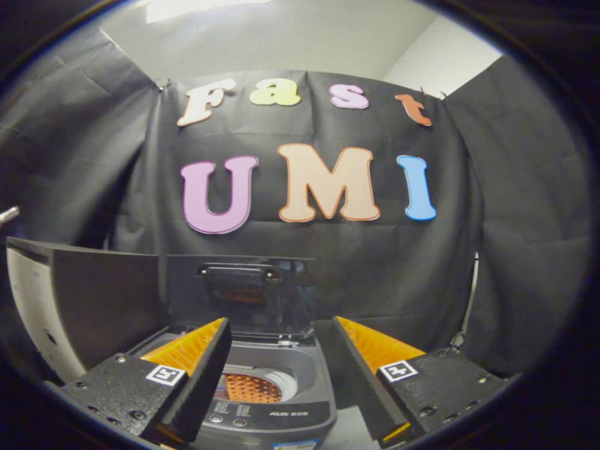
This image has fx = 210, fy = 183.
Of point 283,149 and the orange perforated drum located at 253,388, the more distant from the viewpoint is point 283,149.
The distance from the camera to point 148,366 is 53 millimetres.
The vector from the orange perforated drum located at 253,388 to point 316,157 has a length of 761 millimetres.
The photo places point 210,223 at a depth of 643 millimetres.
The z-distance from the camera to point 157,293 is 380 millimetres.
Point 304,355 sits 351 millimetres from the camera.
